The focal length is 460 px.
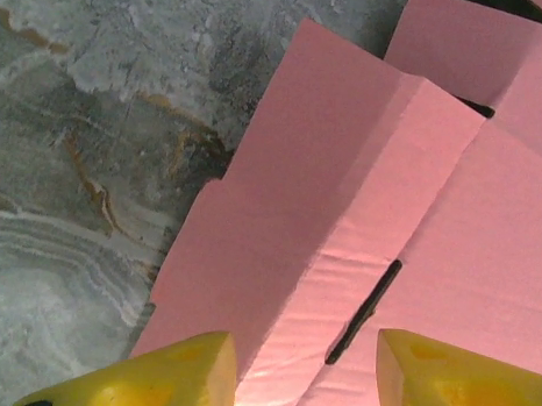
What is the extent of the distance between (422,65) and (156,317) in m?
0.100

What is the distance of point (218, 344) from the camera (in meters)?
0.084

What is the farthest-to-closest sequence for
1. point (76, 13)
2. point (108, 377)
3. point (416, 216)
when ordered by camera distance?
1. point (416, 216)
2. point (76, 13)
3. point (108, 377)

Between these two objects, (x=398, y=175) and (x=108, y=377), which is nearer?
(x=108, y=377)

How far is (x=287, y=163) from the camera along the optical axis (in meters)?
0.107

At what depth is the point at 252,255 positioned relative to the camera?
112 mm

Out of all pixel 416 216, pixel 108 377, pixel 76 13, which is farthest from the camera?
pixel 416 216

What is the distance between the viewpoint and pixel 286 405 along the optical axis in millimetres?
132

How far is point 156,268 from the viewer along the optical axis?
0.125m

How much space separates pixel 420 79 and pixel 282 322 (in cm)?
6.6

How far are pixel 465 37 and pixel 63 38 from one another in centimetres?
9.7

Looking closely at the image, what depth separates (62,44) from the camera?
96 mm

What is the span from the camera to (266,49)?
0.116 meters

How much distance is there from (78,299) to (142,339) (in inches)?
0.83

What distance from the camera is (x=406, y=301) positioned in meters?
0.132

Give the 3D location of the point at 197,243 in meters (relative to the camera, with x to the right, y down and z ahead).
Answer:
(-0.019, 0.010, 0.119)

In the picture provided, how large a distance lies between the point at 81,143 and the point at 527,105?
0.366ft

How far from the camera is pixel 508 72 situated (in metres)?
0.109

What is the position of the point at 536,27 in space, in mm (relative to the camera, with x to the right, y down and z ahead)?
(66, -44, 107)

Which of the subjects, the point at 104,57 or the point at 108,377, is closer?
the point at 108,377

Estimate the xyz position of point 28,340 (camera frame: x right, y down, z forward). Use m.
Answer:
(-0.059, 0.034, 0.116)

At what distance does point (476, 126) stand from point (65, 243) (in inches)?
4.11
